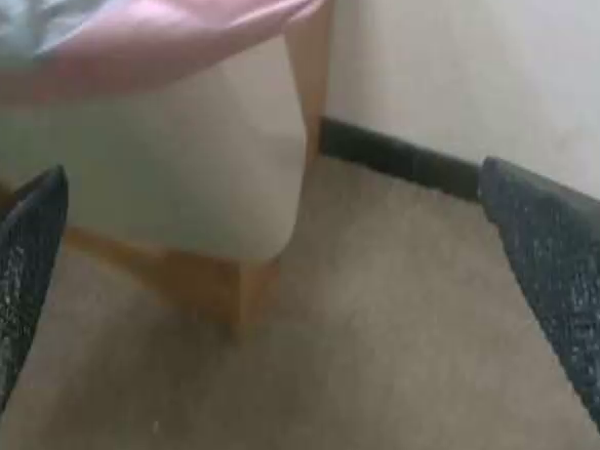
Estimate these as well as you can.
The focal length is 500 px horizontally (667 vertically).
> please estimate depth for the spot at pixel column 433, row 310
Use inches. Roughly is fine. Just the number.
28
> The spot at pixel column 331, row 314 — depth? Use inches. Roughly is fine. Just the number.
27
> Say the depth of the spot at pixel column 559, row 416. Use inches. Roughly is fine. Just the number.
25
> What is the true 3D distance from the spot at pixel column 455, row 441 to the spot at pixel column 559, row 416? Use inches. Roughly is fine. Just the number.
5
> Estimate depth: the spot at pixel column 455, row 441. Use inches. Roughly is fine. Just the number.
24
